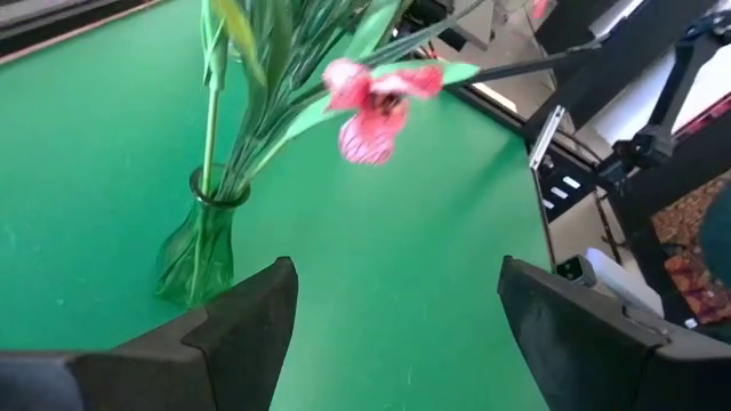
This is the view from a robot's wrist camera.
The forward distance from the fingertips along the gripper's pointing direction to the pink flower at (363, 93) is 1.9 centimetres.
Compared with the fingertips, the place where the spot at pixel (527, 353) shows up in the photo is lower.
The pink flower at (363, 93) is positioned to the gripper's left.
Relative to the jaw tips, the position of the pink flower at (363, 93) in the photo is higher.
